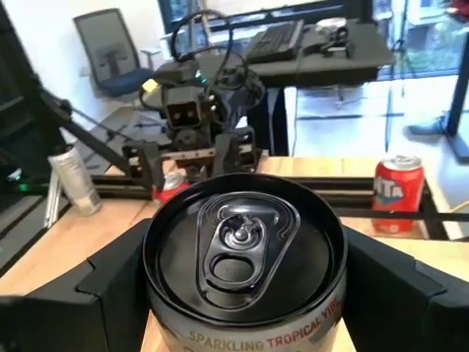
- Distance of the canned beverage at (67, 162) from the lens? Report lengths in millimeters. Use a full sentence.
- Measured from the camera, the canned beverage at (67, 162) is 639 mm away.
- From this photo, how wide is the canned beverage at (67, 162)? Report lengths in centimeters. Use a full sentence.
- The width across the canned beverage at (67, 162) works out to 5.8 cm.
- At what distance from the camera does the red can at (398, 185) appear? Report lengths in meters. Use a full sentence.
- The distance between the lens and the red can at (398, 185) is 0.457 m.
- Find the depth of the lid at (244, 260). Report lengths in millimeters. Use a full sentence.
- The lid at (244, 260) lies at roughly 85 mm from the camera.
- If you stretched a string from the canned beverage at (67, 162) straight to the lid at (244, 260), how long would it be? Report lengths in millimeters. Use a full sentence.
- The straight-line distance between the canned beverage at (67, 162) and the lid at (244, 260) is 636 mm.
